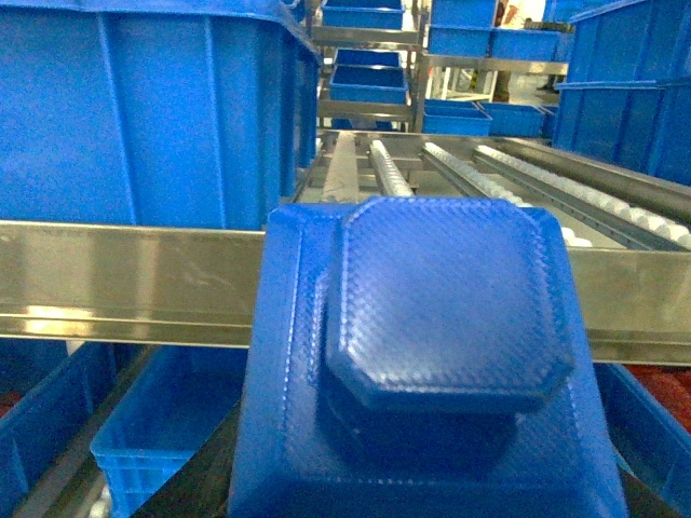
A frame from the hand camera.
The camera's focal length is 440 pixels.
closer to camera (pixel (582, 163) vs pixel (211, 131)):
pixel (211, 131)
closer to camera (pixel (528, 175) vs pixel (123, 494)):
pixel (123, 494)
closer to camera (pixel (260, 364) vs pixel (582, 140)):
pixel (260, 364)
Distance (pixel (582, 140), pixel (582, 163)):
235 mm
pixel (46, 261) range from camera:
299 mm
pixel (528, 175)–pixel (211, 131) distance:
708 mm
